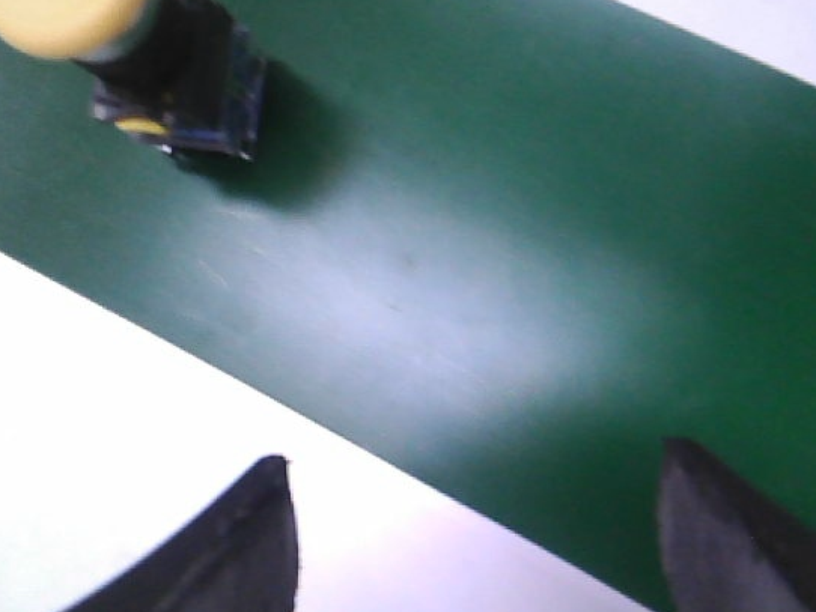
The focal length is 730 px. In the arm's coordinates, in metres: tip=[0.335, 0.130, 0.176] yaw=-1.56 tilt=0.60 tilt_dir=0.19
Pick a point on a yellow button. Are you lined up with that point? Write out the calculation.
Yellow button: pixel (57, 8)
Going straight down, the gripper lands at: (519, 490)
Offset right in the image ≈ -0.082 m
Offset up in the image ≈ 0.097 m
Image right, in the arm's axes = (cos(yaw), sin(yaw)) = (cos(-1.56), sin(-1.56)) = (0.011, -1.000)
Image up, in the arm's axes = (-sin(yaw), cos(yaw)) = (1.000, 0.011)
Move = offset right * image right + offset up * image up = -0.082 * (0.011, -1.000) + 0.097 * (1.000, 0.011) = (0.096, 0.083) m
Target = tip + move = (0.335, 0.130) + (0.096, 0.083) = (0.431, 0.213) m
Length of the move = sqrt(0.096^2 + 0.083^2) = 0.127 m
Lined up (within 0.02 m)? 0.127 >= 0.02, so no
